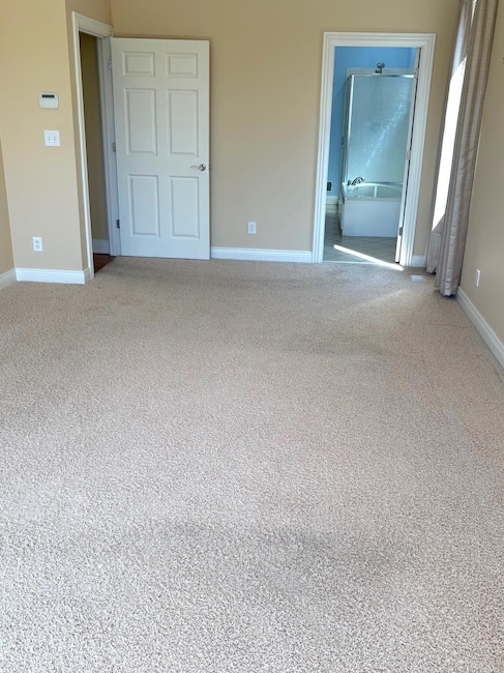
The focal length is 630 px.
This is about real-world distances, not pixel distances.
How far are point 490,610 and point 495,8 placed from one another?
4024 mm

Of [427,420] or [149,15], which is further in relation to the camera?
[149,15]

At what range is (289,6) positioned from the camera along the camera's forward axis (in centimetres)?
541

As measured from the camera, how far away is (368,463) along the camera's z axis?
2.69 meters

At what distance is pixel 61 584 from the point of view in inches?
77.7

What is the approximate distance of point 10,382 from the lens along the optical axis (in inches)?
134

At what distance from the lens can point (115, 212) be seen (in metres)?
6.10

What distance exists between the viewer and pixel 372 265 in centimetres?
613

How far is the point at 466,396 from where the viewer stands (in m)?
3.33

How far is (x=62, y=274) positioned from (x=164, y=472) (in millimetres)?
3104

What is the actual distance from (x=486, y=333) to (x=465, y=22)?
251cm

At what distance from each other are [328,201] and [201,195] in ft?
13.3

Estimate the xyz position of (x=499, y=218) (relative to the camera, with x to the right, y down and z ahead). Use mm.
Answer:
(1583, -751, 3985)

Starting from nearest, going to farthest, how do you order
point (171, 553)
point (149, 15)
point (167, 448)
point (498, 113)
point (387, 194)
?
1. point (171, 553)
2. point (167, 448)
3. point (498, 113)
4. point (149, 15)
5. point (387, 194)

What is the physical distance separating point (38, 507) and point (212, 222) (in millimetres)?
4119

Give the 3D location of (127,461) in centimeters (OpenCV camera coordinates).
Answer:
(-53, 53, 267)

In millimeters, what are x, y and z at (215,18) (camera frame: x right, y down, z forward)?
(-313, -2760, 5502)

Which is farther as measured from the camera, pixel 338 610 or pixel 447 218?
pixel 447 218

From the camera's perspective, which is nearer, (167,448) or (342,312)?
(167,448)

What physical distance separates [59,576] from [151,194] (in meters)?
4.50

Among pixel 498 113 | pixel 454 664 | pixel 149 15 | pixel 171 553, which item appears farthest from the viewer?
pixel 149 15

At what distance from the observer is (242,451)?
9.07 feet

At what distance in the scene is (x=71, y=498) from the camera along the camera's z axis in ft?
7.91
